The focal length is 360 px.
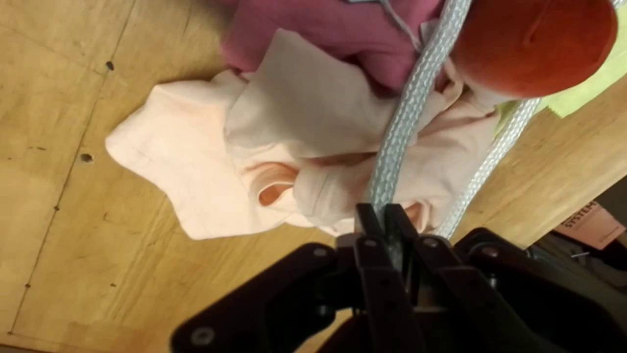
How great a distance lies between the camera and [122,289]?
0.408m

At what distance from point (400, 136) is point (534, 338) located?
0.121 metres

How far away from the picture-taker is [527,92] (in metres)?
0.201

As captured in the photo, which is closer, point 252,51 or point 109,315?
point 252,51

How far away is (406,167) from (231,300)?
0.135m

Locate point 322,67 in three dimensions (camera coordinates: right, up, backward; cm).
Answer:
(0.4, 6.0, -19.5)

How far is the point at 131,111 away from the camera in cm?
28.6

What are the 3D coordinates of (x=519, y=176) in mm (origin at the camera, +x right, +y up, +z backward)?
(203, 2, -357)

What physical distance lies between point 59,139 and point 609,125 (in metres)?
0.481

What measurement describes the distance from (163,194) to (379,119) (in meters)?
0.232

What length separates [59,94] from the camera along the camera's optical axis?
27.5 cm

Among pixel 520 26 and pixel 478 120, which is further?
pixel 478 120

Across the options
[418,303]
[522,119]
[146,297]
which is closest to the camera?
[418,303]

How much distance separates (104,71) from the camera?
0.267 metres

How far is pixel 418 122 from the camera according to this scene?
209 millimetres

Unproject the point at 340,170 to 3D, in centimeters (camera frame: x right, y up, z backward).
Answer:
(1.4, 0.4, -20.4)

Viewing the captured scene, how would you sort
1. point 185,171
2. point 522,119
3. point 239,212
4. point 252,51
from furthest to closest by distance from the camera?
point 239,212 > point 185,171 > point 522,119 > point 252,51

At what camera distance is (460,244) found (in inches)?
15.80

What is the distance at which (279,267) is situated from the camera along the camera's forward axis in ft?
0.366

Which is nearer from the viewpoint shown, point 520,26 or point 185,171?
point 520,26

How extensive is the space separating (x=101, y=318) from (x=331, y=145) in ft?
1.325

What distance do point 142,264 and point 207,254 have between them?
0.237 feet

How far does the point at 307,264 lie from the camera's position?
0.113 m
